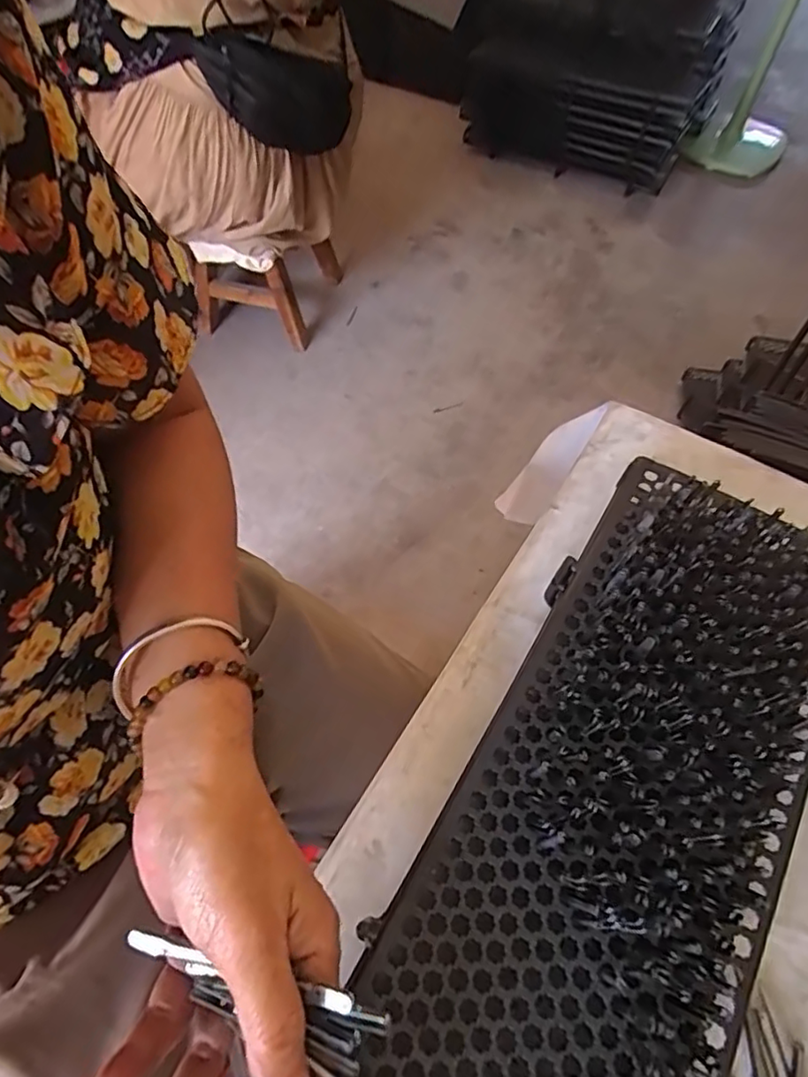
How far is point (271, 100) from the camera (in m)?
0.90
